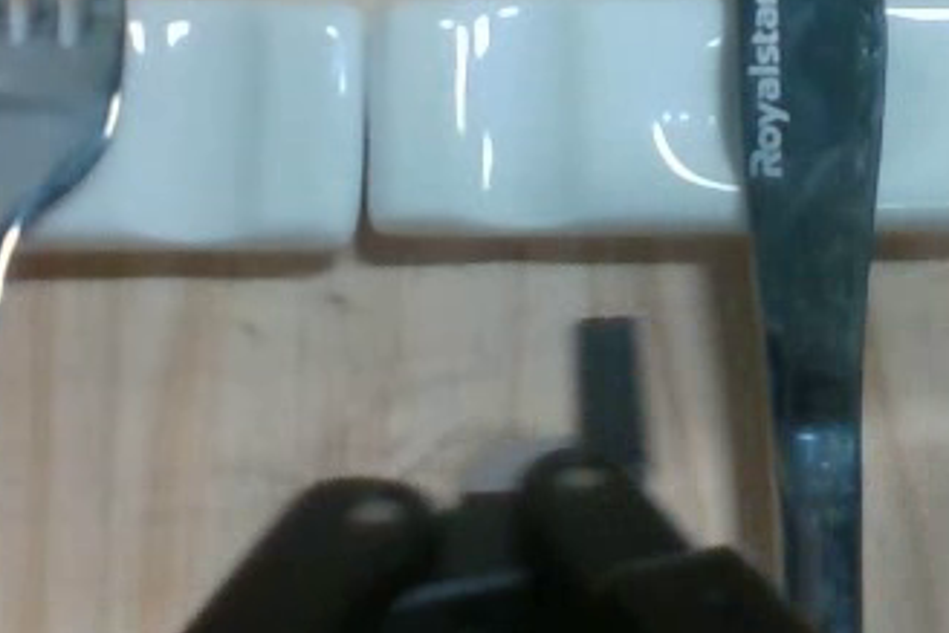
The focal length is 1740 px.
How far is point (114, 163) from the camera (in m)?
0.221
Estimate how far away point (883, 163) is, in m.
0.223
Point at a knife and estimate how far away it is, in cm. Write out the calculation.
Position in the image: (805, 65)
Opposite edges: (738, 115), (883, 112)
Apparent span = √((883 − 738)² + (115 − 112)²) = 145 px
Actual span ≈ 1.8 cm
Distance from the camera = focal length × actual span ÷ apparent span = 1740 × 1.8 ÷ 145 = 21.6 cm
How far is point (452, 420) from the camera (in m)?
0.225
